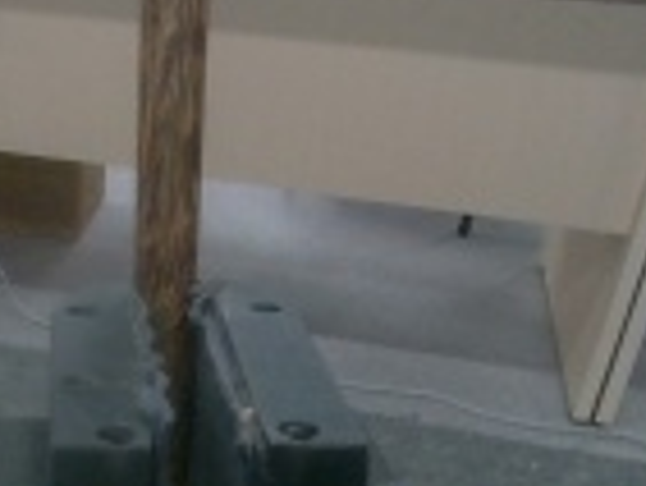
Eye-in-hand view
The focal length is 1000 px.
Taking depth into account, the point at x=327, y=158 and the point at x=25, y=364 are 2.0 feet apart.
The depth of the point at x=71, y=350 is 0.3 feet.
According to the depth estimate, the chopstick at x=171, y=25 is 0.3 feet from the camera.
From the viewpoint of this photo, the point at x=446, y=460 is 5.1 feet away.
